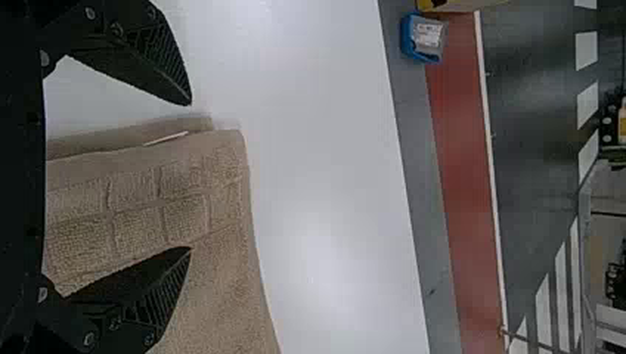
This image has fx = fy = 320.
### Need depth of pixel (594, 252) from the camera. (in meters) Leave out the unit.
6.062

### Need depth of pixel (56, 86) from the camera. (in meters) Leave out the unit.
0.186

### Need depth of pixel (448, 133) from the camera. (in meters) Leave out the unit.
2.176

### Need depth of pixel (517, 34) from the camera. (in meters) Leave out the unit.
3.103

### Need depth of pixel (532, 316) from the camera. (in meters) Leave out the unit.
3.660

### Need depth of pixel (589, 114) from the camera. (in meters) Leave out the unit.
5.765

